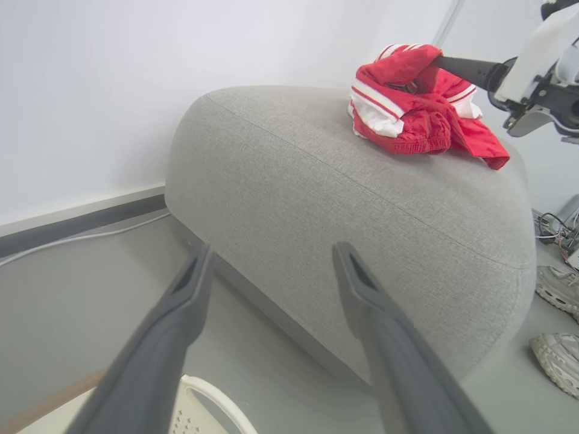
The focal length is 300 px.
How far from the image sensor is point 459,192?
0.362 meters

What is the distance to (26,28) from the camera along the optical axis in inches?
14.30

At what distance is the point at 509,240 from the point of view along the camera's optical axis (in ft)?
1.070

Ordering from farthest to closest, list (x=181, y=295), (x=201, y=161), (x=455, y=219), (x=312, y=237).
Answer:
(x=201, y=161), (x=312, y=237), (x=455, y=219), (x=181, y=295)

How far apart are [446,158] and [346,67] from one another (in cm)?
75.7

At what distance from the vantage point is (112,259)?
21.95 inches

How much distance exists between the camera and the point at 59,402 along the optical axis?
0.771ft

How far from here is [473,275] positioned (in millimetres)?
303

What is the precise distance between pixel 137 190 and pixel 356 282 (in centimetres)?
68.1

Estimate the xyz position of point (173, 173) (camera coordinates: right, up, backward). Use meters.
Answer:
(-0.201, 0.076, -0.510)

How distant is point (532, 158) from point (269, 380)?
1.453m

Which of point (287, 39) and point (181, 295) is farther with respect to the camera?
point (287, 39)

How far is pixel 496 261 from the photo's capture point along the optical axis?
1.004 feet

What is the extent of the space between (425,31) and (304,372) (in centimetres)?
150.5

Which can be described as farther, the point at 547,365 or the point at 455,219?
the point at 547,365

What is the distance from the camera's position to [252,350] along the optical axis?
0.494m

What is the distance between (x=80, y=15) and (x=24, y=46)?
8.7cm

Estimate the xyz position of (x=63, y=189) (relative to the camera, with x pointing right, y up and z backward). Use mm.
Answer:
(-418, 52, -526)

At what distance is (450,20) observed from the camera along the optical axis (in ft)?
4.483

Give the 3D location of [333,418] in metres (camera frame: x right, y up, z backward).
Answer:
(0.070, -0.314, -0.444)

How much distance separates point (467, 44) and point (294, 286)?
4.830 ft

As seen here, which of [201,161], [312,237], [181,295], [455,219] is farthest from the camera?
[201,161]
